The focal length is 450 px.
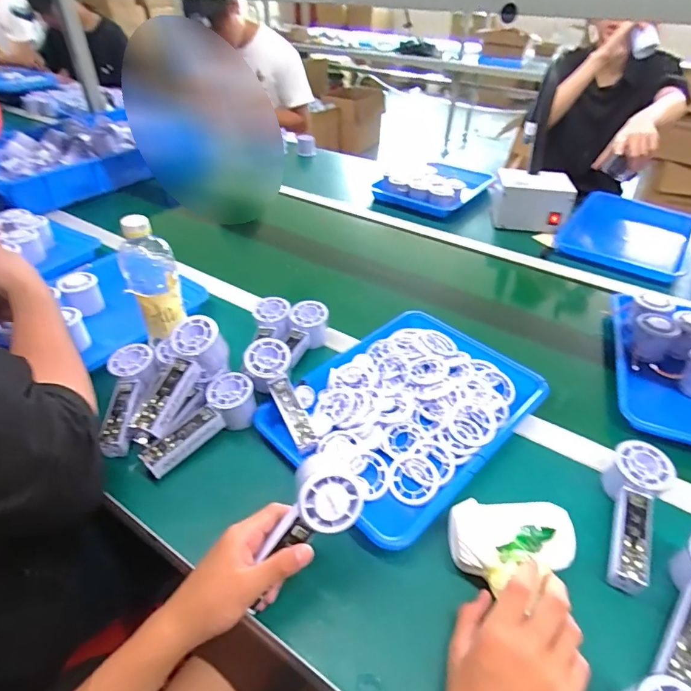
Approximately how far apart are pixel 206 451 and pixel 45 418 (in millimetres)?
199

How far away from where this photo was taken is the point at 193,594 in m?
0.393

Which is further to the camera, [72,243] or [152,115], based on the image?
[152,115]

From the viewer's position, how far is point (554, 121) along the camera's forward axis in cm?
121.3

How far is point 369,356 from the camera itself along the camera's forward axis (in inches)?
26.33

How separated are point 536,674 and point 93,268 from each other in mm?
855

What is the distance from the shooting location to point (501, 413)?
59.6 cm

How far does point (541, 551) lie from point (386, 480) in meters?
0.174

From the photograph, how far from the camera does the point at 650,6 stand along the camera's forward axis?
34.3 cm

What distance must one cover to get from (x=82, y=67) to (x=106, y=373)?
1387 mm

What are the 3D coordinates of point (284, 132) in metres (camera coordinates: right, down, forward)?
(-0.225, -0.791, 1.644)

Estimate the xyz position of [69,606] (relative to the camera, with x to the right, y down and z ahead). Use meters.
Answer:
(-0.345, 0.327, 0.580)

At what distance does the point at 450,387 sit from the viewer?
600 mm

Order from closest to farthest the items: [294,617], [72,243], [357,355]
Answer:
1. [294,617]
2. [357,355]
3. [72,243]

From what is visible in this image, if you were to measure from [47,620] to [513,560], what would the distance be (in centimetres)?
55.7

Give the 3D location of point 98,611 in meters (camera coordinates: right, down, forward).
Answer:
(-0.319, 0.343, 0.597)

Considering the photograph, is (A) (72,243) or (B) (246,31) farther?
(B) (246,31)

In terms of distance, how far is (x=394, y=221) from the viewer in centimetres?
110.0

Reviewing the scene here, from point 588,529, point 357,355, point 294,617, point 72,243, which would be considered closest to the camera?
point 294,617

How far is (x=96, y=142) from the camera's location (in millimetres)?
1189

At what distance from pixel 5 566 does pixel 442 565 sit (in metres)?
0.486

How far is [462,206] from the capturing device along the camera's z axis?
1.107 m

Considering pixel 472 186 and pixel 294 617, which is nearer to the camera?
pixel 294 617
